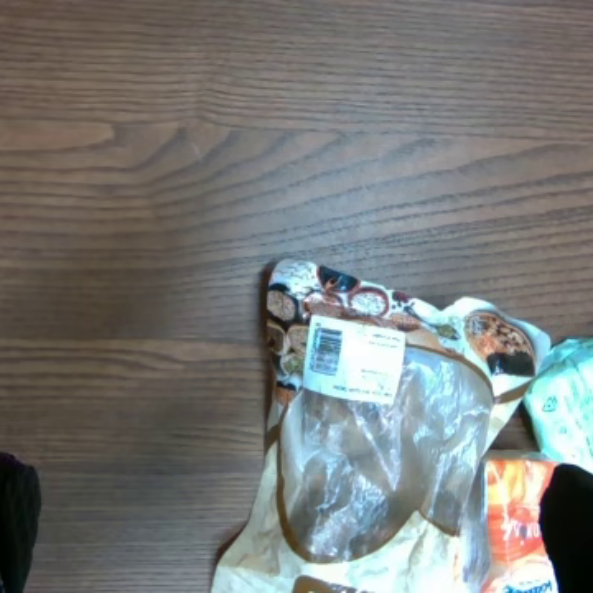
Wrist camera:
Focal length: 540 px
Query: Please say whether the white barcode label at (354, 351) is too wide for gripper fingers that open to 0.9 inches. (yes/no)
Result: yes
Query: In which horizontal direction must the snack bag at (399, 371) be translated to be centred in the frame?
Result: left
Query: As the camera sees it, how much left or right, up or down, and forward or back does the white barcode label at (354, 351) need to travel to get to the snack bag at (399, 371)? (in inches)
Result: 0.9 inches to the right, then 0.4 inches down, then 0.0 inches forward
